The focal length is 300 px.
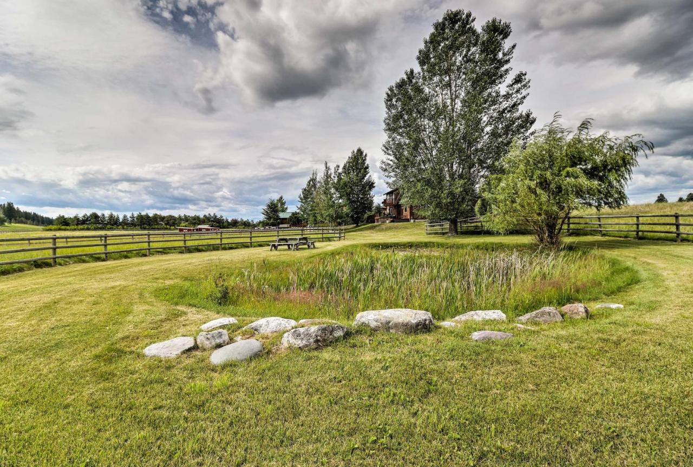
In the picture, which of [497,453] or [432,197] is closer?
[497,453]

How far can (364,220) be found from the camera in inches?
2216

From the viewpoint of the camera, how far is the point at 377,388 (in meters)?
3.56

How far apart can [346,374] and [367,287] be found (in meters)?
5.13

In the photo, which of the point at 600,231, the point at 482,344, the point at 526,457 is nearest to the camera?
the point at 526,457

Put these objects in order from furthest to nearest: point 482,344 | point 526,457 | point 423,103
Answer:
1. point 423,103
2. point 482,344
3. point 526,457

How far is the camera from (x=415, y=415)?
10.1ft

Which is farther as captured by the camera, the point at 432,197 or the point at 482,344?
the point at 432,197

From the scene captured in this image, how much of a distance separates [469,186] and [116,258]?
22713 mm

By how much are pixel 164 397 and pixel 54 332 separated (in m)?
3.45

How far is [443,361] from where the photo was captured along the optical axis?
4.09 metres

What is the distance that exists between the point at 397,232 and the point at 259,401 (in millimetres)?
36591

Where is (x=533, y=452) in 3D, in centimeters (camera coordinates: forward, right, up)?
(257, 159, -187)

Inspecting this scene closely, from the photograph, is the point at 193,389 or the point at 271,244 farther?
the point at 271,244

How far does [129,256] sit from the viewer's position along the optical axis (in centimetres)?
1611

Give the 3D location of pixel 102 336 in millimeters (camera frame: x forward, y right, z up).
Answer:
(5133, -4172, -1765)

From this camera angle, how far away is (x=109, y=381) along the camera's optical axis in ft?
12.5

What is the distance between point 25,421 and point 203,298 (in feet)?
17.2

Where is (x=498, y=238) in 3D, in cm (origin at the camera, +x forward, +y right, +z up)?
(2098, 1060, -38)

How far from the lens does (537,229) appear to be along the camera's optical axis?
49.1ft

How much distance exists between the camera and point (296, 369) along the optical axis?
4.03 m

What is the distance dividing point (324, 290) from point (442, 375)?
19.9ft

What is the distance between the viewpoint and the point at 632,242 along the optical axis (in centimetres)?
1533
